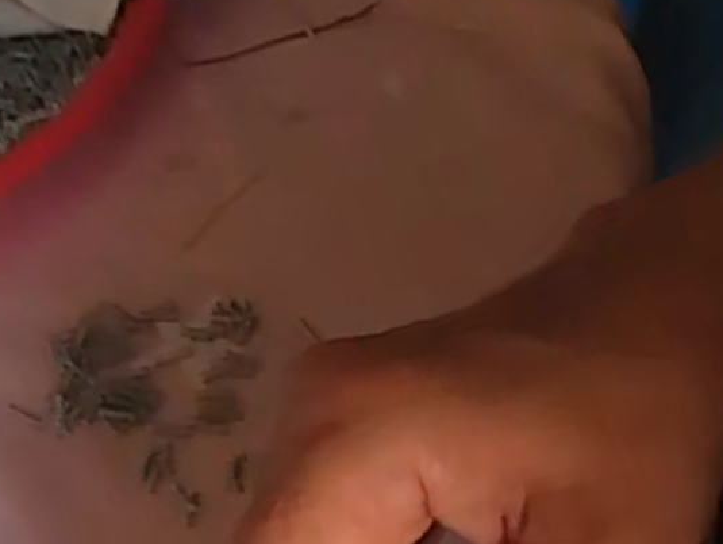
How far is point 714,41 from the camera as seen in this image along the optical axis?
566mm

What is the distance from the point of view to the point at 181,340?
1.098 ft

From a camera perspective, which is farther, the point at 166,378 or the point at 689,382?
the point at 166,378

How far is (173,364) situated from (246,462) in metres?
0.05

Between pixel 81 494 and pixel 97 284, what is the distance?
0.255 ft

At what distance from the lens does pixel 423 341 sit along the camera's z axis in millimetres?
198

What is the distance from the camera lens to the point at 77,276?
14.01 inches

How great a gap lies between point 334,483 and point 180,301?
18.2 cm

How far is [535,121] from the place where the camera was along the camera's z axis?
391 mm

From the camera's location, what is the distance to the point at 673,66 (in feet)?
1.90

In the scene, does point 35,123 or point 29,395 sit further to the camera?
point 35,123

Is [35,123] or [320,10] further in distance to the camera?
[320,10]

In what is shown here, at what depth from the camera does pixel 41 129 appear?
0.38 m

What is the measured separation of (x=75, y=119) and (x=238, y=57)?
72 mm

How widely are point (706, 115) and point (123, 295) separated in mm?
362

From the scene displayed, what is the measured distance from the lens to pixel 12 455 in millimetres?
313

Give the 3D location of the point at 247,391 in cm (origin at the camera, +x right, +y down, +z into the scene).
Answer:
(-3.3, 3.5, 31.6)

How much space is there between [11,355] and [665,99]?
0.39 m

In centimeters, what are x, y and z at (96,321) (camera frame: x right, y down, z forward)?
(-8.1, 1.6, 34.0)

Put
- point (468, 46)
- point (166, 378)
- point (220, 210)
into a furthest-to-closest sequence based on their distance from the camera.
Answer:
point (468, 46) → point (220, 210) → point (166, 378)

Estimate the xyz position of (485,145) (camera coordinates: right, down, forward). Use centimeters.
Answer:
(4.4, -4.4, 39.0)

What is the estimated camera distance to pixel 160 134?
393 millimetres

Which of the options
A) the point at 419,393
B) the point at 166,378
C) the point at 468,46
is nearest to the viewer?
the point at 419,393
